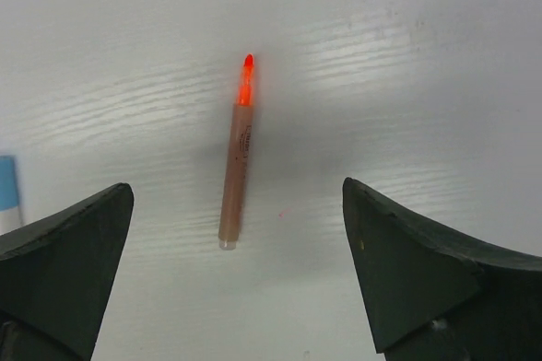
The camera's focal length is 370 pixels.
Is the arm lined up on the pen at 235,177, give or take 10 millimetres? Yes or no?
no
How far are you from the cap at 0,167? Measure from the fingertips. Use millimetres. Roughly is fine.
about 150 millimetres
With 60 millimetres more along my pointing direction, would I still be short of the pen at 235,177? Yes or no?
no
